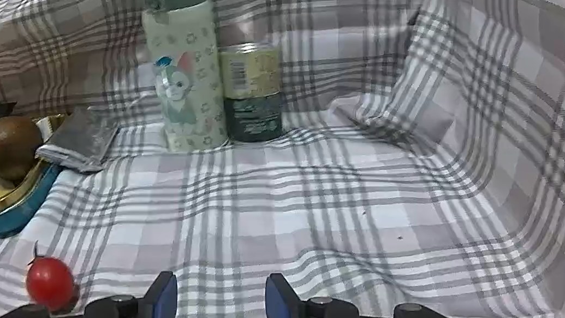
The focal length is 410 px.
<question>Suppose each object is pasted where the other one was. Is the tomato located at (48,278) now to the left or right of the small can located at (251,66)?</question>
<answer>Right.</answer>
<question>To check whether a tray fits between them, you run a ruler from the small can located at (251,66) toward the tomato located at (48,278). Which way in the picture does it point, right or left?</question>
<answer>Left.</answer>
